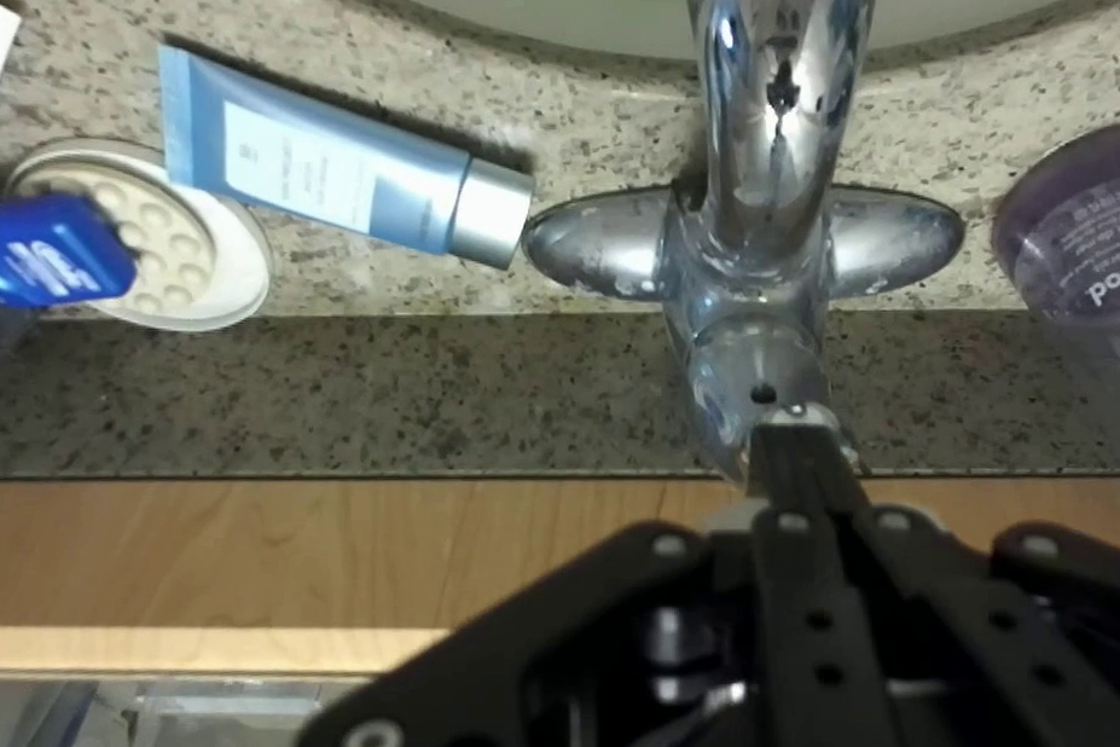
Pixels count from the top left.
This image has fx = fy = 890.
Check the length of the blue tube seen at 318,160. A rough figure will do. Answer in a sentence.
Based on the photo, the length of the blue tube seen at 318,160 is estimated at 12 cm.
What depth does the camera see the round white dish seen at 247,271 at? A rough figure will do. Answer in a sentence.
The round white dish seen at 247,271 has a depth from the camera of 34 cm.
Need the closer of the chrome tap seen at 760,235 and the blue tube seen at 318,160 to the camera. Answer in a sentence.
The chrome tap seen at 760,235 and the blue tube seen at 318,160 differ in depth, and the closer of them is the chrome tap.
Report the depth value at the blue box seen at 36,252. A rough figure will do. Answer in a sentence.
The blue box seen at 36,252 appears at a camera distance of 30 cm.
